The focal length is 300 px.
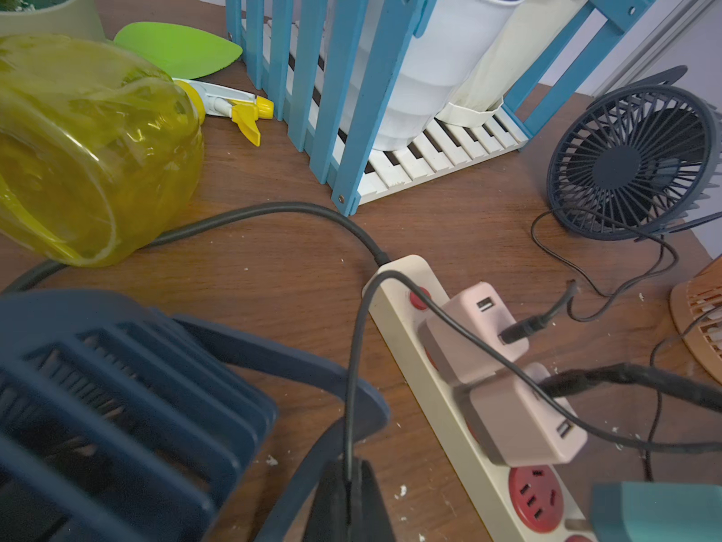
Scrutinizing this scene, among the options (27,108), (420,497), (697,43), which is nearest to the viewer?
(27,108)

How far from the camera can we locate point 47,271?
6.32 inches

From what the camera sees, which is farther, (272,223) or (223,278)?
(272,223)

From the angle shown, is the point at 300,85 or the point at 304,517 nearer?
the point at 304,517

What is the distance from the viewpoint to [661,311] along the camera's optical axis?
369 millimetres

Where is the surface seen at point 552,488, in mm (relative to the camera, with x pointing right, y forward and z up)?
(114, 180, -122)

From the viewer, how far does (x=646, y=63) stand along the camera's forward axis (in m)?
0.59

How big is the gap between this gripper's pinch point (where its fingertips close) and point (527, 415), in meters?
0.10

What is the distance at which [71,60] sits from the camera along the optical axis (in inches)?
5.48

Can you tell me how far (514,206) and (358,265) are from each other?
0.725 feet

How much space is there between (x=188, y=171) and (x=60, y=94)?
0.194 feet

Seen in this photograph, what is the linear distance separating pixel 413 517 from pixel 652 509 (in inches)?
4.50

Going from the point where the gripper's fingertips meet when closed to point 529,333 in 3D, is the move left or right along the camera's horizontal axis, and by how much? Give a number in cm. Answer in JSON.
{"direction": "right", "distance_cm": 8.4}

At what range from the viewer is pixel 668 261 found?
1.403 ft

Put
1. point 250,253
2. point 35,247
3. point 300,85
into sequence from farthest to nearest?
point 300,85 > point 250,253 > point 35,247

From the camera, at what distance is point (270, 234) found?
23.6 centimetres

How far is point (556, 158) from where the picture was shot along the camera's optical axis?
370mm

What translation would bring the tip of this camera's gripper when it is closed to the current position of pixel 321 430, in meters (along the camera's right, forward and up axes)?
(-0.020, 0.091, -0.036)

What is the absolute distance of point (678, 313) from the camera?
0.37 meters

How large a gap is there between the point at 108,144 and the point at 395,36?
0.15 m

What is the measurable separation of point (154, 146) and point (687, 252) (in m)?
0.65

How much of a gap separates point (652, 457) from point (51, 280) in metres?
0.46

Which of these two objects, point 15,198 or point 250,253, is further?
point 250,253

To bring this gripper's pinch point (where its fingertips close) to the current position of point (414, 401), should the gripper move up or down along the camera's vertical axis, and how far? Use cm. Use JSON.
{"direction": "down", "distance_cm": 3.1}

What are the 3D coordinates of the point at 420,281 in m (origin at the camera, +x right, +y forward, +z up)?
(0.042, 0.219, -0.008)

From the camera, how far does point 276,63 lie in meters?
0.26

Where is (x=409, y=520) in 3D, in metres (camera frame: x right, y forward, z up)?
(0.029, 0.177, -0.142)
